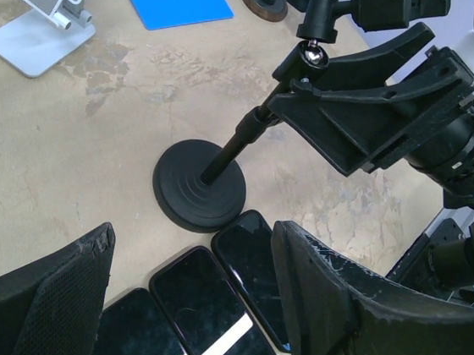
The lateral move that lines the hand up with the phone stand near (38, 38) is 19cm left.
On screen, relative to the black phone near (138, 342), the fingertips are higher.
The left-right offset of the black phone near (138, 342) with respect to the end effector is 7cm left.
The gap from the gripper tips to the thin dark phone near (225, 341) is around 26cm.
